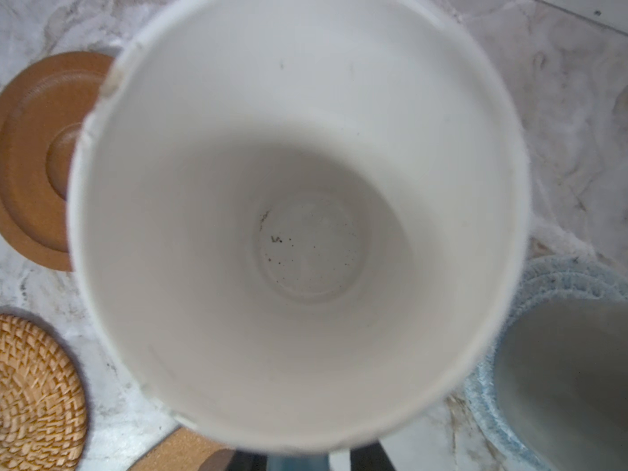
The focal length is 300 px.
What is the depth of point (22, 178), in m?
0.16
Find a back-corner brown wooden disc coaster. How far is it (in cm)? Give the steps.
Location: (38, 112)
Opposite edges: (16, 249), (55, 55)
Apparent size = sqrt((55 - 16)**2 + (249 - 55)**2) = 198 px
True size ~ 9.9 cm
Distance from the camera = focal length * true size / apparent size = 300 * 9.9 / 198 = 15.0 cm
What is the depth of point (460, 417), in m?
0.16
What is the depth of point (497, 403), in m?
0.15
